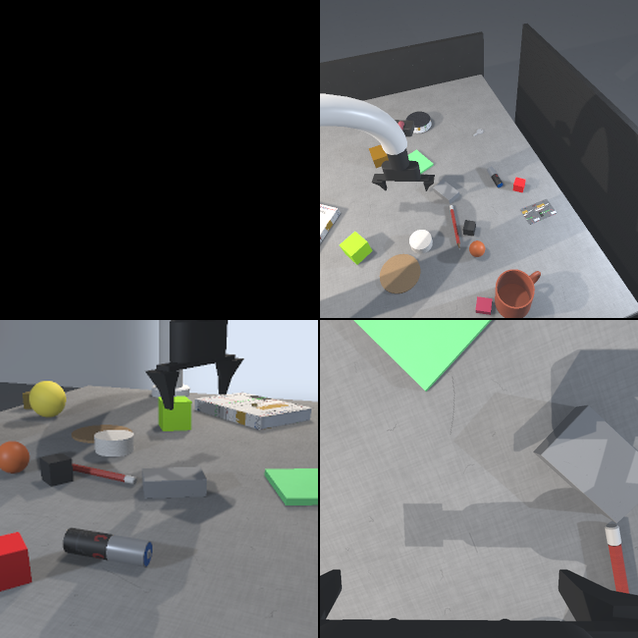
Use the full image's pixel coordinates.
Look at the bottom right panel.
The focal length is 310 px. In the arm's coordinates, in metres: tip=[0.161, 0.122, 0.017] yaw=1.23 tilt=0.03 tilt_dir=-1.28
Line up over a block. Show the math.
Block: at (597, 462)
Spot straight below the gripper: (450, 524)
Error right in the picture ≈ 0.091 m
Error up in the picture ≈ 0.047 m
Picture right, in the arm's axes = (cos(yaw), sin(yaw)) = (cos(1.23), sin(1.23)) = (0.334, 0.942)
Picture up, in the arm's axes = (-sin(yaw), cos(yaw)) = (-0.942, 0.334)
Move = error right * picture right + error up * picture up = 0.091 * (0.334, 0.942) + 0.047 * (-0.942, 0.334) = (-0.014, 0.101) m
Target = tip + move = (0.161, 0.122) + (-0.014, 0.101) = (0.147, 0.223) m
Distance to move = sqrt((-0.014)^2 + 0.101^2) = 0.102 m
Lined up before moving (within 0.02 m)? 0.102 >= 0.02, so no
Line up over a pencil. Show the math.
Pencil: at (617, 558)
Spot straight below the gripper: (450, 524)
Error right in the picture ≈ 0.115 m
Error up in the picture ≈ -0.022 m
Picture right, in the arm's axes = (cos(yaw), sin(yaw)) = (cos(1.23), sin(1.23)) = (0.334, 0.942)
Picture up, in the arm's axes = (-sin(yaw), cos(yaw)) = (-0.942, 0.334)
Move = error right * picture right + error up * picture up = 0.115 * (0.334, 0.942) + (-0.022) * (-0.942, 0.334) = (0.059, 0.101) m
Target = tip + move = (0.161, 0.122) + (0.059, 0.101) = (0.220, 0.223) m
Distance to move = sqrt(0.059^2 + 0.101^2) = 0.117 m
Lined up before moving (within 0.02 m)? 0.117 >= 0.02, so no
